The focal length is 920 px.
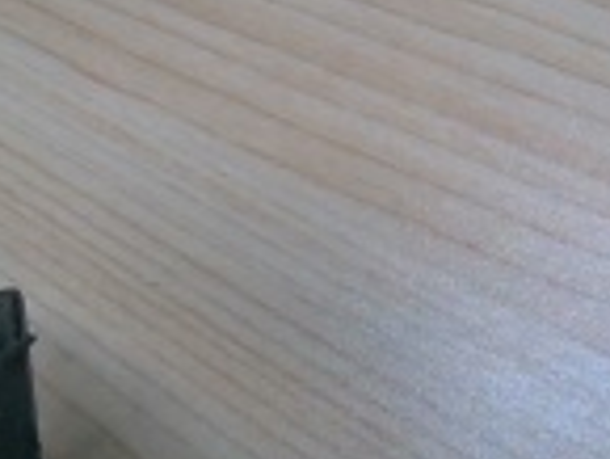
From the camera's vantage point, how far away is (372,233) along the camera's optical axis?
121 mm

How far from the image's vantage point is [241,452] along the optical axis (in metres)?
0.105

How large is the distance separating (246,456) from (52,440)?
2.3 centimetres

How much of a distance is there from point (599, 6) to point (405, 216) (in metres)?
0.050

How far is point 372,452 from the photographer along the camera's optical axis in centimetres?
10.5

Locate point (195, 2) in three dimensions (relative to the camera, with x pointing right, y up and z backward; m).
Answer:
(-0.017, 0.035, -0.143)

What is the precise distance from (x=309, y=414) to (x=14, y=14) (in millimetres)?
78

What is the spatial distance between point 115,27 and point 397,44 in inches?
1.68

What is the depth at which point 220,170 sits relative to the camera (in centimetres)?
12.6

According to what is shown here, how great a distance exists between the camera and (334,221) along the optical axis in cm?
12.2

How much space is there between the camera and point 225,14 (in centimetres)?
14.1

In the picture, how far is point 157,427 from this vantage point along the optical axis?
0.107m

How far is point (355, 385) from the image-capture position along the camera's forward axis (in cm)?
11.0

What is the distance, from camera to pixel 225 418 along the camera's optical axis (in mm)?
107

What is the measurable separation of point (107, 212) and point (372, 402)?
44mm

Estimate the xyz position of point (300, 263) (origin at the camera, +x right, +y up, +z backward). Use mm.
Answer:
(-1, -4, -119)

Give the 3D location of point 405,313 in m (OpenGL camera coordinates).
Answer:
(0.013, -0.011, -0.115)

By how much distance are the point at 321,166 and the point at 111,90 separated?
33mm
